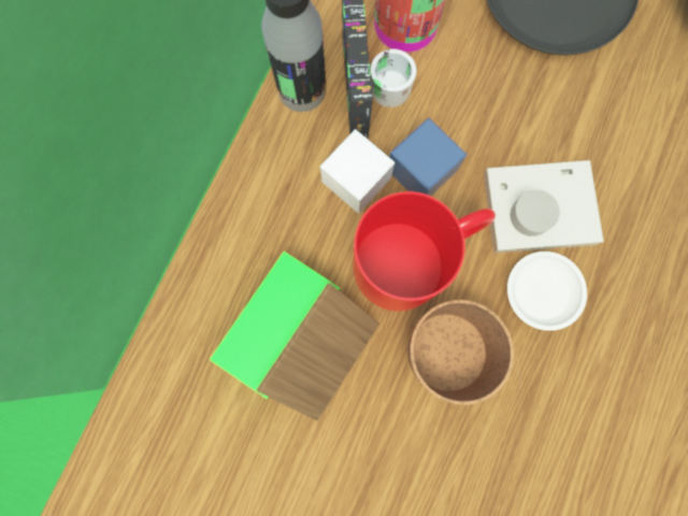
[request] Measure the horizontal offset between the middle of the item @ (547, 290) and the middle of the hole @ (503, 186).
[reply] about 0.094m
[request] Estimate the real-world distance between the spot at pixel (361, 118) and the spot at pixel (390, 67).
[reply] about 0.077m
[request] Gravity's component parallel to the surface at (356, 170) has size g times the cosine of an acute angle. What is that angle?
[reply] about 90°
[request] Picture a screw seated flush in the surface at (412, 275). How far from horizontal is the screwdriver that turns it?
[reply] about 90°
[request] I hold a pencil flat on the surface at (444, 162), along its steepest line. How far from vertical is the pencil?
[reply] about 89°
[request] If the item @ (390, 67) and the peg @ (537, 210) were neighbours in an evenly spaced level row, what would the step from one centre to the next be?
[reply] about 0.168m
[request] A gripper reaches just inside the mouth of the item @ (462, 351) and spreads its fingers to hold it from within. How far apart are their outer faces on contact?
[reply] about 0.070m
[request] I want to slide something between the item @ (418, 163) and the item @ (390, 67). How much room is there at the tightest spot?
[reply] about 0.036m
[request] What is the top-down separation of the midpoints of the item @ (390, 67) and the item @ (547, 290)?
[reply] about 0.223m
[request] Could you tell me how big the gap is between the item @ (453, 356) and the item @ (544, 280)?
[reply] about 0.030m
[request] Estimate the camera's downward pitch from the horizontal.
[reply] about 80°
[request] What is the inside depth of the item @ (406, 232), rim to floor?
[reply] about 0.087m
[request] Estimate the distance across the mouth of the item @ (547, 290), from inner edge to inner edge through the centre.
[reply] about 0.058m
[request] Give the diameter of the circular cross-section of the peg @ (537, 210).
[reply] about 0.036m
